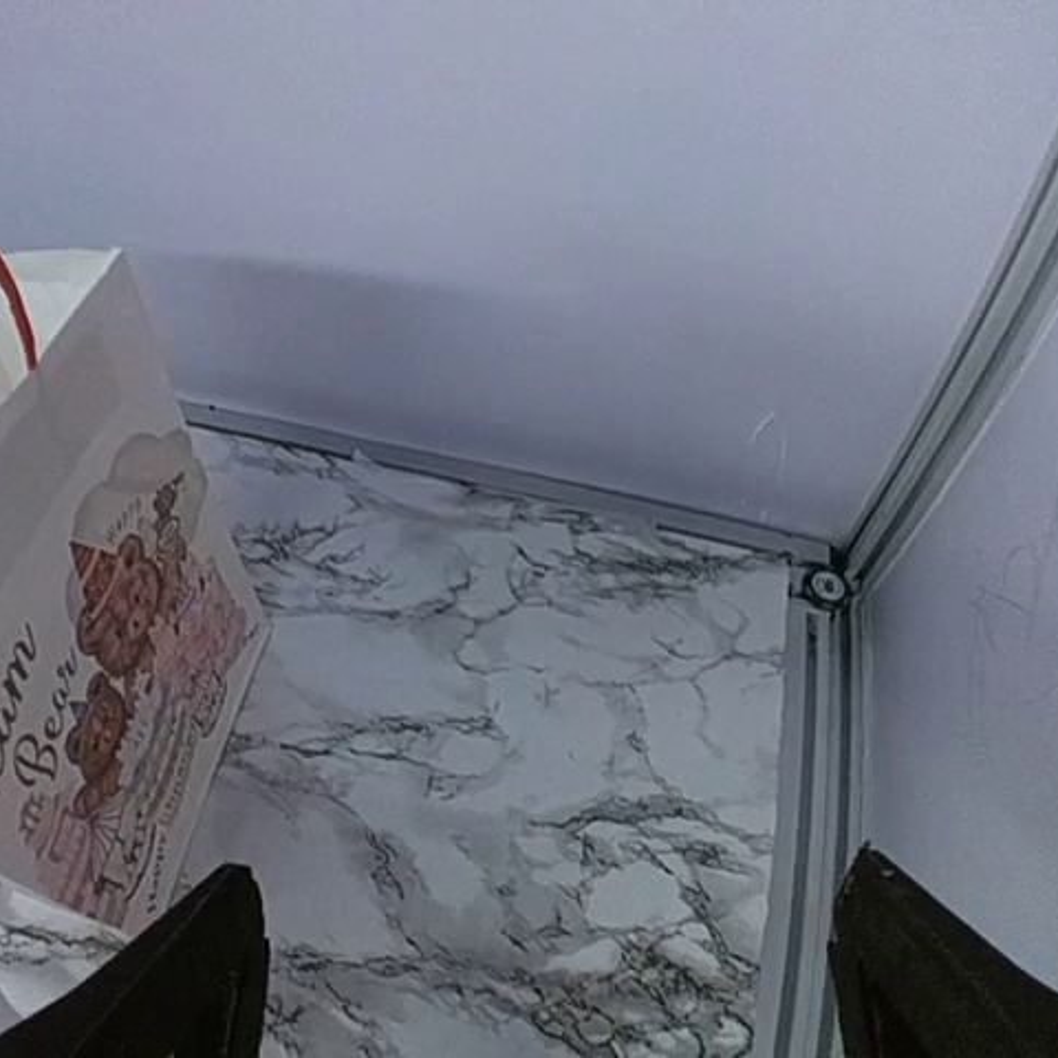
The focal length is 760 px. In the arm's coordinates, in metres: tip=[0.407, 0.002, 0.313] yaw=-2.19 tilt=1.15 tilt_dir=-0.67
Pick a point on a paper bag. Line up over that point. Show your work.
Paper bag: at (60, 618)
Spot straight below the gripper: (485, 1016)
Error right in the image ≈ -0.169 m
Error up in the image ≈ 0.111 m
Image right, in the arm's axes = (cos(yaw), sin(yaw)) = (cos(-2.19), sin(-2.19)) = (-0.580, -0.814)
Image up, in the arm's axes = (-sin(yaw), cos(yaw)) = (0.814, -0.580)
Move = error right · image right + error up · image up = -0.169 · (-0.580, -0.814) + 0.111 · (0.814, -0.580) = (0.188, 0.073) m
Goal = tip + move = (0.407, 0.002) + (0.188, 0.073) = (0.595, 0.075) m
Distance to move = √(0.188² + 0.073²) = 0.202 m
Lined up before moving (within 0.02 m)? 0.202 ≥ 0.02, so no
